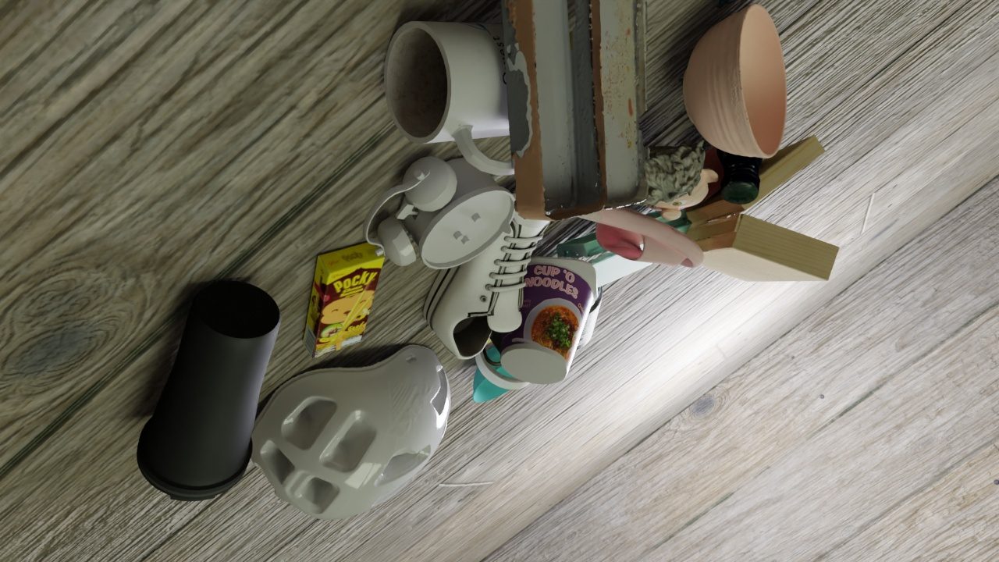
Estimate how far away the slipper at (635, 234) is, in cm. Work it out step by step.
Edges: (582, 215), (701, 264)
True span parallel to the image plane ≈ 15.1 cm
Span in pixels = √((701 − 582)² + (264 − 215)²) = 129 px
Focal length ≈ 720 px
Depth = focal length × true span / span in pixels = 720 × 15.1 / 129 = 84.3 cm
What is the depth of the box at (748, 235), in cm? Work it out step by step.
Edges: (700, 246), (837, 246)
True span parallel to the image plane ≈ 18.4 cm
Span in pixels = 837 − 700 = 137 px
Depth = focal length × true span / span in pixels = 720 × 18.4 / 137 = 96.7 cm
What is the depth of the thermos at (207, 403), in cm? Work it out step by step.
Edges: (257, 286), (174, 499)
True span parallel to the image plane ≈ 21.1 cm
Span in pixels = √((257 − 174)² + (499 − 286)²) = 229 px
Depth = focal length × true span / span in pixels = 720 × 21.1 / 229 = 66.3 cm
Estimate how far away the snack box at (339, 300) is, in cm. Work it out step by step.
Edges: (353, 244), (332, 351)
True span parallel to the image plane ≈ 11.1 cm
Span in pixels = √((353 − 332)² + (351 − 244)²) = 109 px
Depth = focal length × true span / span in pixels = 720 × 11.1 / 109 = 73.3 cm
